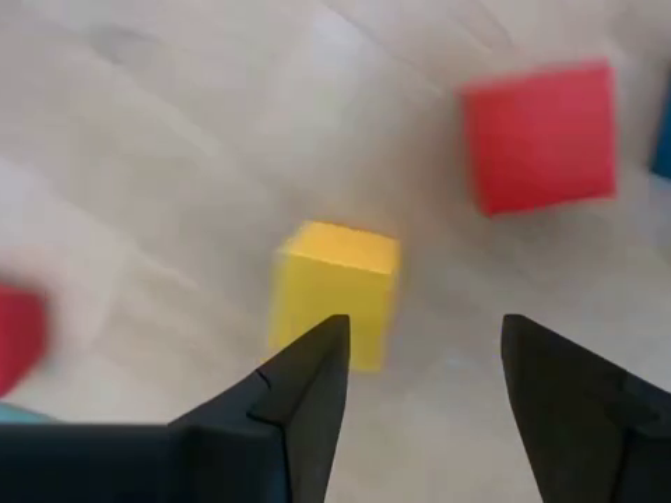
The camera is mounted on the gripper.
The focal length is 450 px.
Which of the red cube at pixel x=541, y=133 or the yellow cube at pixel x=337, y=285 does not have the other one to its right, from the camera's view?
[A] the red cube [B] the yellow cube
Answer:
A
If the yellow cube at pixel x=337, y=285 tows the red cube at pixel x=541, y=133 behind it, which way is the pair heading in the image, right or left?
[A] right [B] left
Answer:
B
